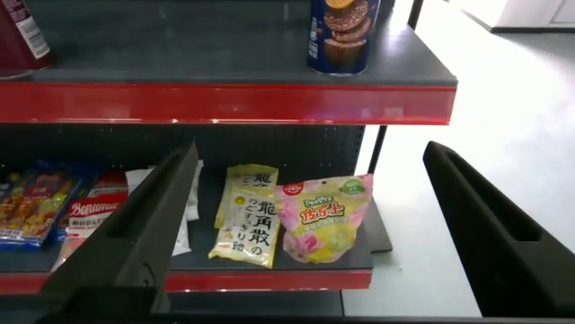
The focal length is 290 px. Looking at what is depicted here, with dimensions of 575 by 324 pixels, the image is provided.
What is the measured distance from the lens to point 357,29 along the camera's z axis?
0.276m

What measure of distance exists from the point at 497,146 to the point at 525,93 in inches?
31.13

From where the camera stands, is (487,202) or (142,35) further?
(142,35)

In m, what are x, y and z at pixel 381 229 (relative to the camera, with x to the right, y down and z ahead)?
(0.427, 0.307, 1.341)

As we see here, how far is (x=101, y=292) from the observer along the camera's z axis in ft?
0.208

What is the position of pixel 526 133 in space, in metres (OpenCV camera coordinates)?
(1.597, -0.182, 1.968)

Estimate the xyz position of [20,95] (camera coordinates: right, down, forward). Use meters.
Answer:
(-0.261, -0.064, 0.290)

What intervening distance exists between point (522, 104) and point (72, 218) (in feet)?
8.980

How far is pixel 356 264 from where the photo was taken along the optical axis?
630 mm

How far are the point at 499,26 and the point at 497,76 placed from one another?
124.4 centimetres

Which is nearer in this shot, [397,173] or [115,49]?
[115,49]

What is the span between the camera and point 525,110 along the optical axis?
2137mm

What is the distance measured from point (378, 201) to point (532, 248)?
1.487m

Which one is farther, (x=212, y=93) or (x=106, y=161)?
(x=106, y=161)

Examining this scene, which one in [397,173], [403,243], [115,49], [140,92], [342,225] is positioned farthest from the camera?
[397,173]

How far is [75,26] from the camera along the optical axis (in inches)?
16.26

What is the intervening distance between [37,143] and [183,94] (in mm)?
707

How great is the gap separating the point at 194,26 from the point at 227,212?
1.309 ft

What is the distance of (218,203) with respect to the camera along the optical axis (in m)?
0.712

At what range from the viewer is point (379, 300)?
3.826 ft

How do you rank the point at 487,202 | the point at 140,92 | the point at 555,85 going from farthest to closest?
the point at 555,85
the point at 140,92
the point at 487,202

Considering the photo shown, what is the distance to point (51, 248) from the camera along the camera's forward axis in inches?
24.16

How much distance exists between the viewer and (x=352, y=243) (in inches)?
24.87
